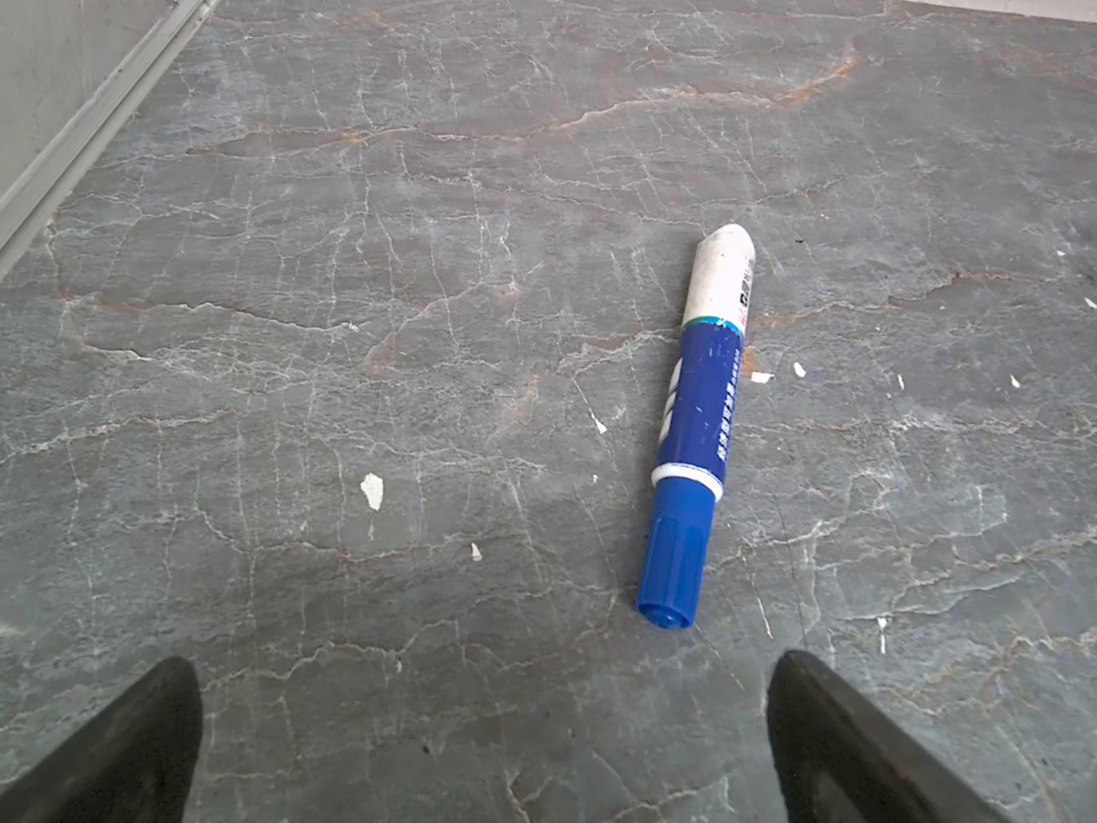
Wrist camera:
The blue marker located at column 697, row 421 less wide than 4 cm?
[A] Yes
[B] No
A
